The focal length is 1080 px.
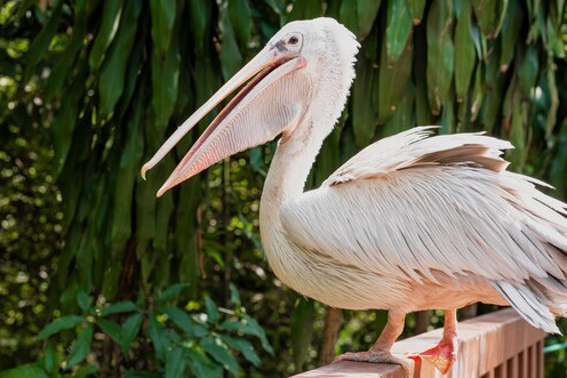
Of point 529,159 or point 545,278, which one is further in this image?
point 529,159

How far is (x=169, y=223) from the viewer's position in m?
4.28

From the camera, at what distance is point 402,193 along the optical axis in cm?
241

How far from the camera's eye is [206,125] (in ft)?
13.3

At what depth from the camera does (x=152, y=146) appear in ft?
13.3

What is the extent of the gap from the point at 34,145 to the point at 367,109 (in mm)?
2622

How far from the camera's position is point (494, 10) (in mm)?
3960

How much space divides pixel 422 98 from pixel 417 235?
1.66m

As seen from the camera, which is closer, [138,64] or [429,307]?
[429,307]

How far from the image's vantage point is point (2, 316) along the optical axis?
6.40 meters

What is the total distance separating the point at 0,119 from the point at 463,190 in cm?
418

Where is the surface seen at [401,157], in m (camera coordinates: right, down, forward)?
(0.27, -0.07, 2.42)

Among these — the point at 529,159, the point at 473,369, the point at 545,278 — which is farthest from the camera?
the point at 529,159

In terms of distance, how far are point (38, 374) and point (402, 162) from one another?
1.56 metres

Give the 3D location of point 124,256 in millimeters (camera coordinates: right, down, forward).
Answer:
(-654, 276, 4411)

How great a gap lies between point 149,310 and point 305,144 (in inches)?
56.0

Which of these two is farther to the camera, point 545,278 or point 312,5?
point 312,5

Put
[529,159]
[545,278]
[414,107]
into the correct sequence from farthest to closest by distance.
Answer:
[529,159], [414,107], [545,278]

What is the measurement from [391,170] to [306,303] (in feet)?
6.41

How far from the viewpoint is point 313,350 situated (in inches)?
262

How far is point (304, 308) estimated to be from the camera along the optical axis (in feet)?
14.1

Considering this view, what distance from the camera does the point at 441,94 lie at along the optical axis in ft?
12.6

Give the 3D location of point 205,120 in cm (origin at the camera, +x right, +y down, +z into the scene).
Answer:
(-29, -26, 403)
